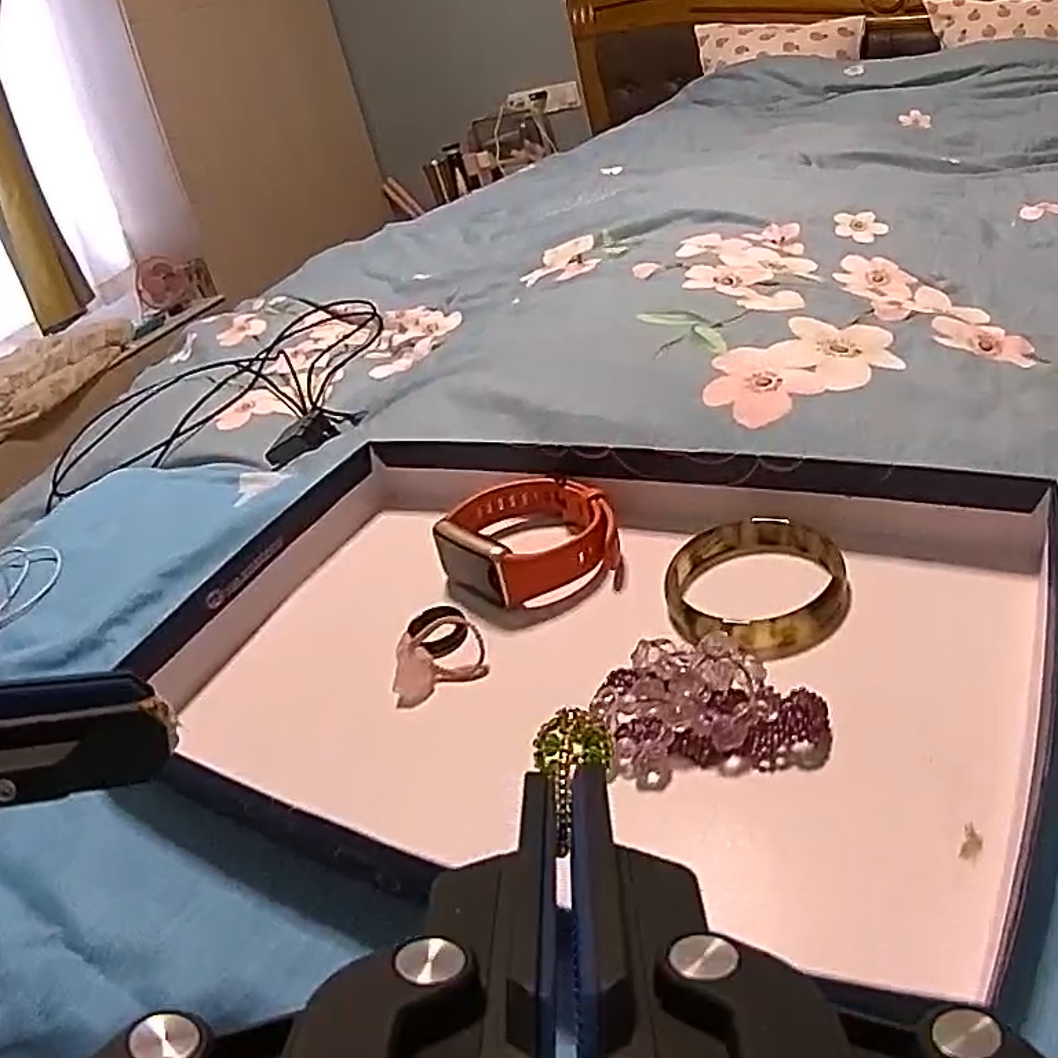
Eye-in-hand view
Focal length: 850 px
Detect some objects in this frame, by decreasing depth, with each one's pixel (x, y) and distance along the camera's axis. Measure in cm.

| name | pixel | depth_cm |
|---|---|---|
| patterned pillow | [719, 46] | 178.0 |
| black cable | [299, 371] | 95.7 |
| orange smart watch | [477, 562] | 30.5 |
| tortoiseshell bangle | [799, 631] | 25.6 |
| purple beaded bracelet | [711, 703] | 23.6 |

